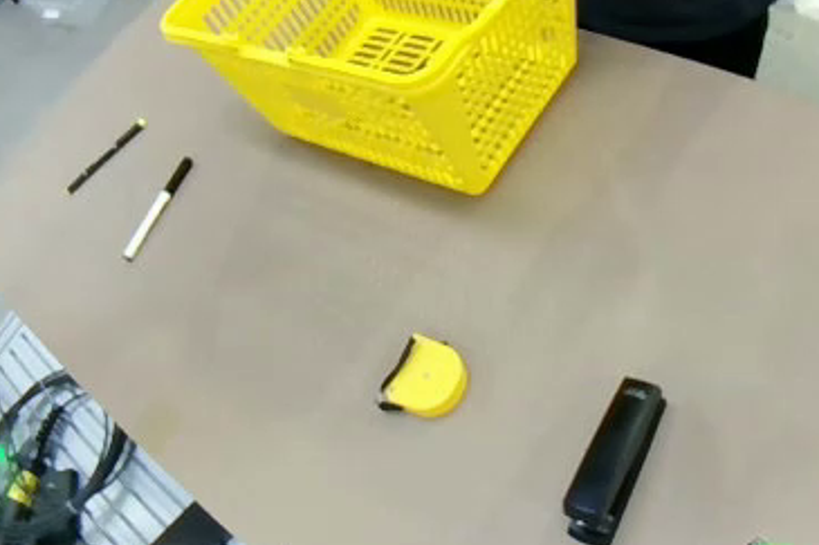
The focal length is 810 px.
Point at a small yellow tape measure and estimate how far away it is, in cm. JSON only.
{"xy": [425, 386], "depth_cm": 62.3}
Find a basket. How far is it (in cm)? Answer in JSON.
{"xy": [389, 12], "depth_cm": 88.7}
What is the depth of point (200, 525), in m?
0.794
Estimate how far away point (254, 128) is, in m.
0.871
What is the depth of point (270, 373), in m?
0.697
